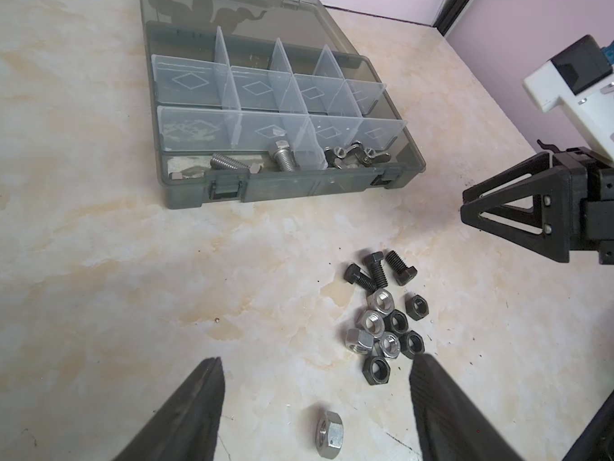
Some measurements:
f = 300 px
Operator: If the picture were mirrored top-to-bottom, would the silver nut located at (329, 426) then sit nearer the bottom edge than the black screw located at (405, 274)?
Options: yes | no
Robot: no
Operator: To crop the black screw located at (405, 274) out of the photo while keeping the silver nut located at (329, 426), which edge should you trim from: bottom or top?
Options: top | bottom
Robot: top
